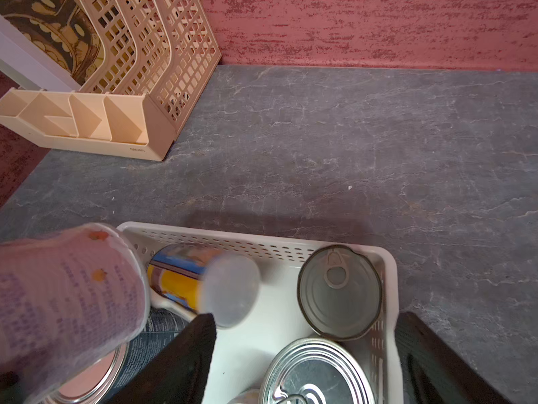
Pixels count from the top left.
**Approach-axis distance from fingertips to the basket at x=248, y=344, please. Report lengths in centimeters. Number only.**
11.4

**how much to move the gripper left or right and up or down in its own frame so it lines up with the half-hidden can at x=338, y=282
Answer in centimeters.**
right: 3.1 / down: 6.4

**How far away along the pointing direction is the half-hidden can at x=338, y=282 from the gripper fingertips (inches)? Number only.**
3.4

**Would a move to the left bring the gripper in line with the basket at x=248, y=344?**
yes

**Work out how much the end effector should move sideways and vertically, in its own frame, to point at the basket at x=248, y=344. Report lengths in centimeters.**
left: 6.8 / down: 19.1

